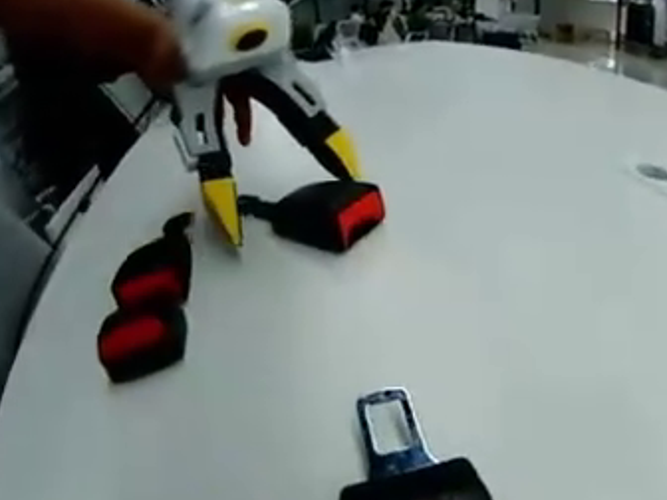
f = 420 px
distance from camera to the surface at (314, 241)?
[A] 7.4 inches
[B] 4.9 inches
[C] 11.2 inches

C

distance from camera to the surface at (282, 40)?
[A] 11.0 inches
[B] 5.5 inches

A

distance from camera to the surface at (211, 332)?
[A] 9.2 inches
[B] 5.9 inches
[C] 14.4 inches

A

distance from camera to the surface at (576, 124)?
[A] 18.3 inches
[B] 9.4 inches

A

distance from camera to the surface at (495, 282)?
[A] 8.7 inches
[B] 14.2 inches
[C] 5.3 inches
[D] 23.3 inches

A

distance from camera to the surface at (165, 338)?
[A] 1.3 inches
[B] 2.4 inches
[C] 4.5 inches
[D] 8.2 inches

D

